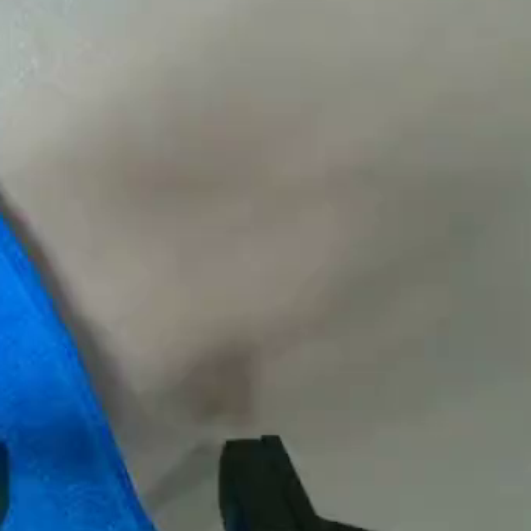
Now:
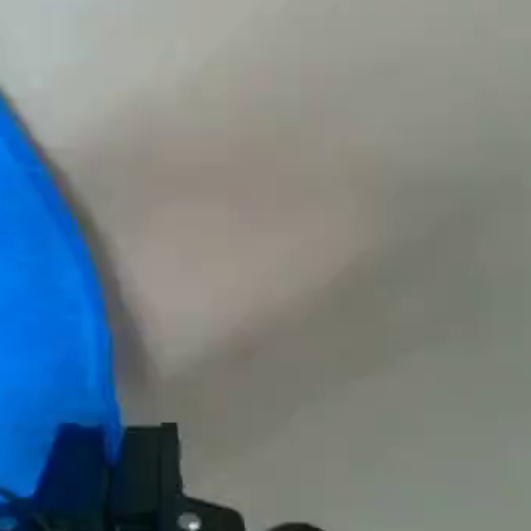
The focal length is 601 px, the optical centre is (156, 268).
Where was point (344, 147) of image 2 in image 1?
[304, 142]
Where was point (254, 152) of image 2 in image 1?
[205, 151]
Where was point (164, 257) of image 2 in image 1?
[113, 269]
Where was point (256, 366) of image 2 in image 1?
[219, 385]
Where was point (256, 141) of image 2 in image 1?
[207, 139]
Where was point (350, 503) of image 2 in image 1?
hidden
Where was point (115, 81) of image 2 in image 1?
[48, 77]
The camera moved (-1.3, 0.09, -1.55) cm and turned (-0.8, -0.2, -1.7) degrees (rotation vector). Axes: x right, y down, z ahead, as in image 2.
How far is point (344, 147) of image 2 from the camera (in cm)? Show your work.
In image 1: (304, 142)
Lens distortion: small
Corrected for the turn = (304, 142) rotated by (0.8, 0.2, 1.7) degrees = (310, 138)
Parallax in x = 310 - 344 = -34 px
Pixels from centre = 310 - 156 = 154 px
Depth = (focal length × move right - pixels from centre × move ahead) / parallax = (601 × (-1.3) - 154 × (-1.55)) / (-34) = (-781.3 - (-238.7)) / (-34) = -542.6 / (-34) = 16.0 cm
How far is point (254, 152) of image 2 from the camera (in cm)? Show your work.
In image 1: (205, 151)
Lens distortion: small
Corrected for the turn = (205, 151) rotated by (0.8, 0.2, 1.7) degrees = (211, 144)
Parallax in x = 211 - 254 = -43 px
Pixels from centre = 211 - 156 = 55 px
Depth = (focal length × move right - pixels from centre × move ahead) / parallax = (601 × (-1.3) - 55 × (-1.55)) / (-43) = (-781.3 - (-85.25)) / (-43) = -696.05 / (-43) = 16.2 cm
